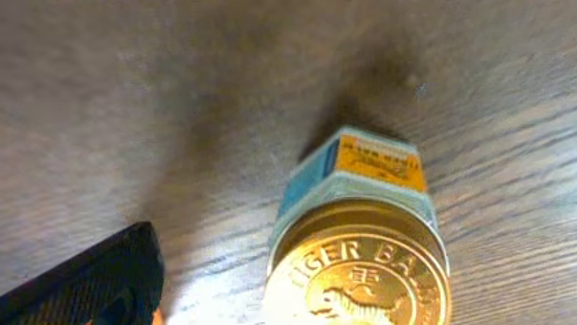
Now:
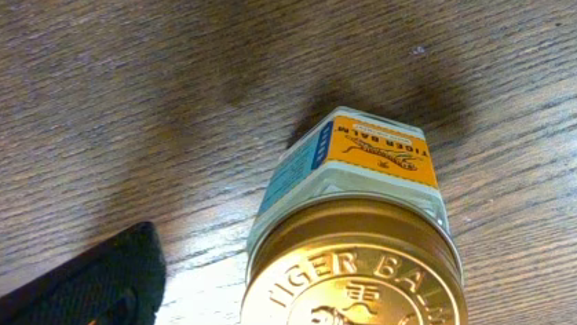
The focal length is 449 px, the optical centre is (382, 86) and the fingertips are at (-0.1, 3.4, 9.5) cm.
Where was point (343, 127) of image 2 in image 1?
[347, 144]
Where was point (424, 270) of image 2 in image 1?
[415, 256]
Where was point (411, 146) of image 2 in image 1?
[405, 160]
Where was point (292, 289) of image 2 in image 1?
[308, 272]
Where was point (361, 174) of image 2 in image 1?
[363, 181]
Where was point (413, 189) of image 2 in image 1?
[406, 194]
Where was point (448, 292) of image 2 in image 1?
[435, 276]
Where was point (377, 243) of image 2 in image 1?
[377, 233]
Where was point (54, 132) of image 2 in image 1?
[96, 151]
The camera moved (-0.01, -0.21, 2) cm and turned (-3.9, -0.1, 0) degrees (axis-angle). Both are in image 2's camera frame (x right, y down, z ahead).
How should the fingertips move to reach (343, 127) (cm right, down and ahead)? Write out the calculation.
In image 1: (347, 144)
Lens distortion: small
Corrected for the turn = (347, 144) rotated by (3.9, 0.1, 0) degrees = (348, 113)
Parallax in y = 113 − 127 = -14 px
Pixels from centre = 113 − 86 = 27 px
Depth = (focal length × move down − pixels from centre × move ahead) ÷ parallax = (449 × (-0.21) − 27 × 2) ÷ (-14) = (-94.29 − 54) ÷ (-14) = -148.29 ÷ (-14) = 10.6 cm
Right of the camera = (x − centre x) × depth ÷ focal length = (343 − 382) × 10.6 ÷ 449 = -0.9 cm
Down from the camera = (y − centre y) × depth ÷ focal length = (127 − 86) × 10.6 ÷ 449 = 1.0 cm
From the fingertips = (right, down, depth) − fingertips = (-0.9, 1.0, 10.6) − (-0.1, 3.4, 9.5) = (-0.8, -2.4, 1.1) cm
Would the fingertips close on that exact spot? no
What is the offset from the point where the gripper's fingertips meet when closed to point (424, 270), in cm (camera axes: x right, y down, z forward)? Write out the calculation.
In image 1: (415, 256)
Lens distortion: small
Corrected for the turn = (415, 256) rotated by (3.9, 0.1, 0) degrees = (415, 222)
Parallax in y = 222 − 270 = -48 px
Pixels from centre = 222 − 86 = 136 px
Depth = (focal length × move down − pixels from centre × move ahead) ÷ parallax = (449 × (-0.21) − 136 × 2) ÷ (-48) = (-94.29 − 272) ÷ (-48) = -366.29 ÷ (-48) = 7.6 cm
Right of the camera = (x − centre x) × depth ÷ focal length = (424 − 382) × 7.6 ÷ 449 = 0.7 cm
Down from the camera = (y − centre y) × depth ÷ focal length = (270 − 86) × 7.6 ÷ 449 = 3.1 cm
From the fingertips = (right, down, depth) − fingertips = (0.7, 3.1, 7.6) − (-0.1, 3.4, 9.5) = (0.8, -0.3, -1.9) cm
Would the fingertips close on that exact spot? maybe
